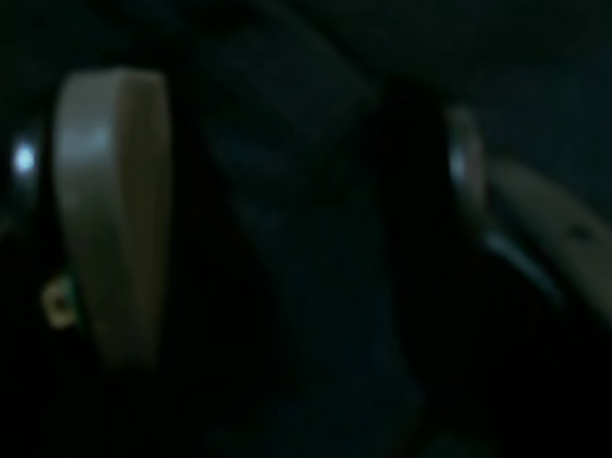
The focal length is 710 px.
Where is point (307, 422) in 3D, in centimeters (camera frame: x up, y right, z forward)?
(-3.0, 0.0, 11.2)

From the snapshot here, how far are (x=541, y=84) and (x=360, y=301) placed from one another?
0.047 metres

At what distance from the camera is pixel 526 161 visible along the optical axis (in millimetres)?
117

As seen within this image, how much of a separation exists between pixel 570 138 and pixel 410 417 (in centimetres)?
5.2

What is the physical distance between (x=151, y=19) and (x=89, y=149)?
0.124 feet

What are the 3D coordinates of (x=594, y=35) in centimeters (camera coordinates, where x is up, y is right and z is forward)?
(3.3, 4.8, 11.9)

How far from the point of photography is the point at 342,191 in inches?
4.40

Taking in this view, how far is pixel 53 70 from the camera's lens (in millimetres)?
107

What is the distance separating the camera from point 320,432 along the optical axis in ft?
0.367

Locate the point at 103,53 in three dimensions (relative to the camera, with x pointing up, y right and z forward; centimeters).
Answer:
(2.8, -3.2, 10.8)

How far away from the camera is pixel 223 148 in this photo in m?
0.110

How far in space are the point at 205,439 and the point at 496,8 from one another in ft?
0.274

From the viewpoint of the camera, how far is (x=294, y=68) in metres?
0.109

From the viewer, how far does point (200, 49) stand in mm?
108

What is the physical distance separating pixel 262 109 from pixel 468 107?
0.111 ft

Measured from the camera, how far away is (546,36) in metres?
0.118

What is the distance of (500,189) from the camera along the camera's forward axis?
3.42 inches

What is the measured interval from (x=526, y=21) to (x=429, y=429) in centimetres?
6.8
